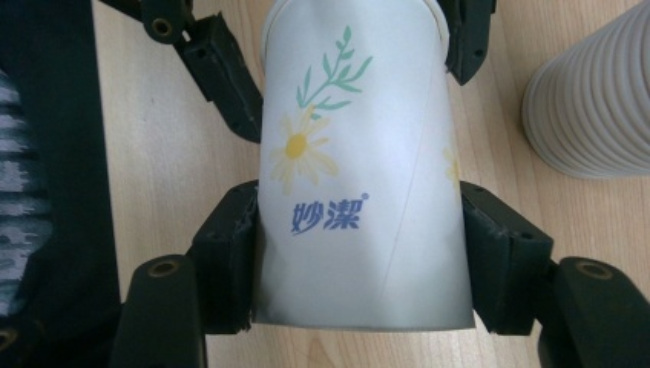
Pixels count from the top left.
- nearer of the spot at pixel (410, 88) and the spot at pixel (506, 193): The spot at pixel (410, 88)
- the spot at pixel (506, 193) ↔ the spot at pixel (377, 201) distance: 14.2 cm
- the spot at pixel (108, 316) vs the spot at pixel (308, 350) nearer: The spot at pixel (308, 350)
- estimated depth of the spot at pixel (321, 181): 7.1 cm
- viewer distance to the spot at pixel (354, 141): 7.1 cm
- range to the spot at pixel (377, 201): 6.9 cm
